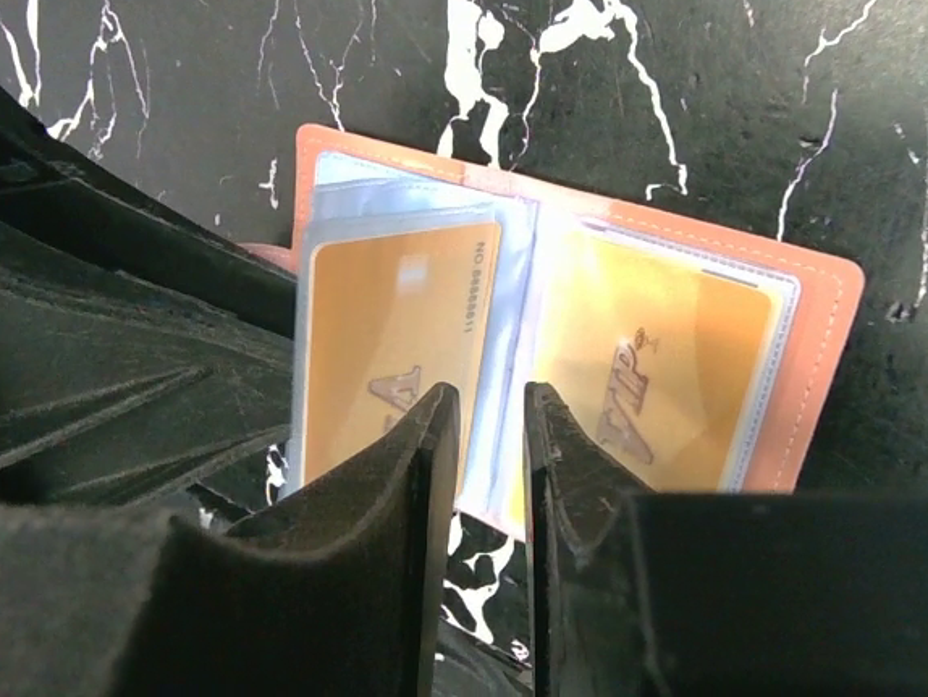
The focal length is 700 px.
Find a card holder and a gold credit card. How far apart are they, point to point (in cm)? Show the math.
Card holder: pixel (671, 316), depth ≈ 16.4 cm
Gold credit card: pixel (400, 285), depth ≈ 15.4 cm
Offset in the image plane ≈ 6.2 cm
Depth offset = 16.4 − 15.4 = 1.0 cm
Distance = √(offset in the image plane² + depth offset²) = √(6.2² + 1.0²) = 6.3 cm
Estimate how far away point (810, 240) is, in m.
0.153
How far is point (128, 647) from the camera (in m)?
0.035
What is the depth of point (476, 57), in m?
0.181
